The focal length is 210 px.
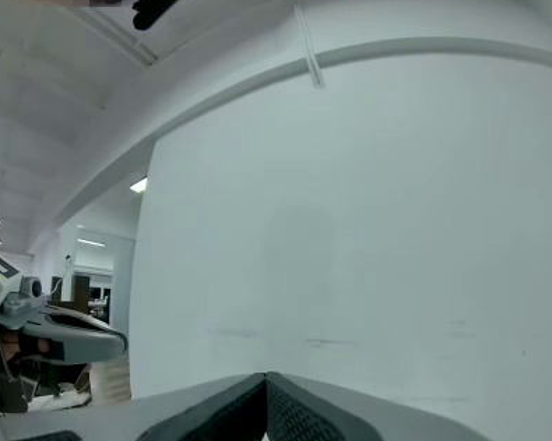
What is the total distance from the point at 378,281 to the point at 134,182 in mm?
4036

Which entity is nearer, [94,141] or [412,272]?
[412,272]

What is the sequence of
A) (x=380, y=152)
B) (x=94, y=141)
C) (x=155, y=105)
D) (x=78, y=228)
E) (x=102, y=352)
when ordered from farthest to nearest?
(x=78, y=228), (x=94, y=141), (x=155, y=105), (x=380, y=152), (x=102, y=352)

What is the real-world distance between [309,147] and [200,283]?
64.3cm

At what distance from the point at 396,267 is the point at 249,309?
46.0 centimetres

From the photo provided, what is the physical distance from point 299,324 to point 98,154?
8.111 feet

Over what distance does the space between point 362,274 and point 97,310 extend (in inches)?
216.52

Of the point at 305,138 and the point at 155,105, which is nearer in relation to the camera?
the point at 305,138

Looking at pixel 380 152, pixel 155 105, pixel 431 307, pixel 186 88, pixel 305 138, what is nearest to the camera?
pixel 431 307

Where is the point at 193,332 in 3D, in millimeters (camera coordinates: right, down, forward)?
(-321, 422, 695)

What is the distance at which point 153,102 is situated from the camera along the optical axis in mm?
1483

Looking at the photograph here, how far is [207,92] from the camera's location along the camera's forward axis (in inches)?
41.80

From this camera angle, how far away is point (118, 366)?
2.20 meters

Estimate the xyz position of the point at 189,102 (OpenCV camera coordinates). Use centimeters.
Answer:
(-47.2, -68.3, 111.2)

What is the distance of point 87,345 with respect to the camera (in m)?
0.13

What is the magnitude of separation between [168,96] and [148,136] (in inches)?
14.28

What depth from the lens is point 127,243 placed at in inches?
163.41

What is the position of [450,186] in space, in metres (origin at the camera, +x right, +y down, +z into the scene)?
(0.490, -0.119, 0.515)

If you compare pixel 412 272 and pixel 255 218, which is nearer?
pixel 412 272

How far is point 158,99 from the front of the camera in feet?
4.74

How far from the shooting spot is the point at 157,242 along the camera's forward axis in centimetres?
94.4

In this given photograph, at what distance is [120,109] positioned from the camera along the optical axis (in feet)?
6.26

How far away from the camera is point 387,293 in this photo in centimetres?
49.3
